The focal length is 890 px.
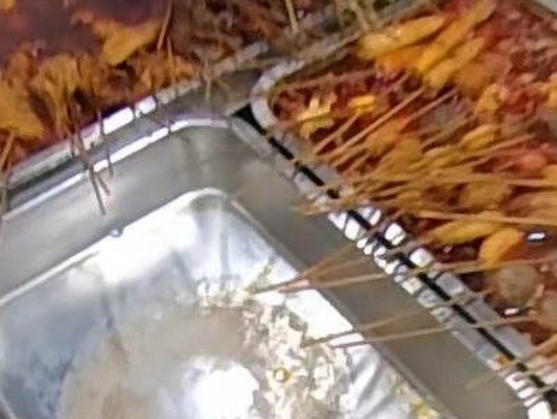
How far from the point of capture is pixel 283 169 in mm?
681

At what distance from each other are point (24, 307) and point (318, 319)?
0.772 ft

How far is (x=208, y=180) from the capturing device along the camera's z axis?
2.371 feet

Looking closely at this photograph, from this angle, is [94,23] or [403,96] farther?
[94,23]

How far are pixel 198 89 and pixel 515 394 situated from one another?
362 mm

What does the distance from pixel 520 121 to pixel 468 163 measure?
70 millimetres

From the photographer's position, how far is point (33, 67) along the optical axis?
2.659 ft

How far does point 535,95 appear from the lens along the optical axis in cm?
73.1

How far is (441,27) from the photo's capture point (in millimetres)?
795

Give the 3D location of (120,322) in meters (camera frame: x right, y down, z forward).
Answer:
(-0.122, 0.087, 0.683)

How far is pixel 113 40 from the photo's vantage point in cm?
81.7

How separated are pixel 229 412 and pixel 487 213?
231 mm

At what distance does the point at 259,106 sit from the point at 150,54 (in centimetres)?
14.1

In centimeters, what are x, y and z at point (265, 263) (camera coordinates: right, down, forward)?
(-1.1, 4.3, 71.0)

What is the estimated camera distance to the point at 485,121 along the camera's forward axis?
2.352ft

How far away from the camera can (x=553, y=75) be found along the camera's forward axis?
29.59 inches

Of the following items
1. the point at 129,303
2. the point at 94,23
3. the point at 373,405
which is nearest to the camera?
the point at 373,405

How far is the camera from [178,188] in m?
0.713

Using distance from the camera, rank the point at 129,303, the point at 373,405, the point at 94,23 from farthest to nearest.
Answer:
the point at 94,23
the point at 129,303
the point at 373,405

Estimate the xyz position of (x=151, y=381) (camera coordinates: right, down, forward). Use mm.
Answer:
(-93, 126, 647)

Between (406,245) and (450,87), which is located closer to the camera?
(406,245)

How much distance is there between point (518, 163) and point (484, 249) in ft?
0.265

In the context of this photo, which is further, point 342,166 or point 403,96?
point 403,96
